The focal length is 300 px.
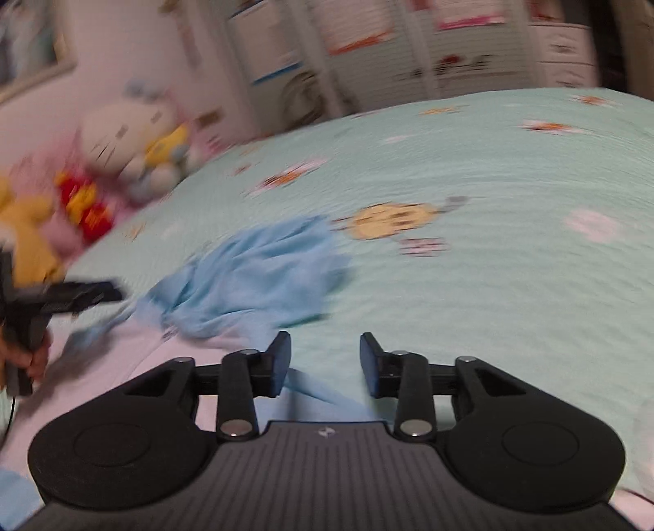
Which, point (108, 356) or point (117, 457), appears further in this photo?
point (108, 356)

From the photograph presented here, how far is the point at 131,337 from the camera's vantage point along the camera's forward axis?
26.1 centimetres

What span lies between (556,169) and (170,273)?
0.506 m

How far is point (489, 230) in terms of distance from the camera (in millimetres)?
231

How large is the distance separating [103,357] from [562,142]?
64.9 cm

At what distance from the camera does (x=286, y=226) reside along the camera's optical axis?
0.320 m

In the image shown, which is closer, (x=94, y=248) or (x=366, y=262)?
(x=366, y=262)

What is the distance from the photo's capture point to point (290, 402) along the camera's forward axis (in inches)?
6.05

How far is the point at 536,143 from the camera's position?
34.3 cm

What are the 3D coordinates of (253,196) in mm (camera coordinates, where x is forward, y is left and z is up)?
(535, 137, 128)

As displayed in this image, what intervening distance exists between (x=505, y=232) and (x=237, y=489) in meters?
0.251

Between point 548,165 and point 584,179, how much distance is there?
5.6 centimetres

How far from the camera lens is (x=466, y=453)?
47 millimetres

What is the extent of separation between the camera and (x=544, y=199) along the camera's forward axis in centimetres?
23.5

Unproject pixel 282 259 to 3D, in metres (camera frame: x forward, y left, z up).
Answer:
(0.273, 0.042, 0.006)

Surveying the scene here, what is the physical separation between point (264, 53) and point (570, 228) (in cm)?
221.4

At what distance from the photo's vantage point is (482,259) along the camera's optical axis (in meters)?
0.206

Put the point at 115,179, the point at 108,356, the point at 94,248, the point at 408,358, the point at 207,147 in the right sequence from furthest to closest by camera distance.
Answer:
the point at 207,147 > the point at 115,179 > the point at 94,248 > the point at 108,356 > the point at 408,358

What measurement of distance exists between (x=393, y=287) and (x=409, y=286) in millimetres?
12

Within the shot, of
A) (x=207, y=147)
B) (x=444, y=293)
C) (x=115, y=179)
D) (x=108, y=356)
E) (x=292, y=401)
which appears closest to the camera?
(x=292, y=401)

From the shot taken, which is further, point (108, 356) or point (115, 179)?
point (115, 179)

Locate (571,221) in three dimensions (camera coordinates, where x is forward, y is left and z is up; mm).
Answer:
(198, -208, 39)

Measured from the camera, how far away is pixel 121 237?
743mm
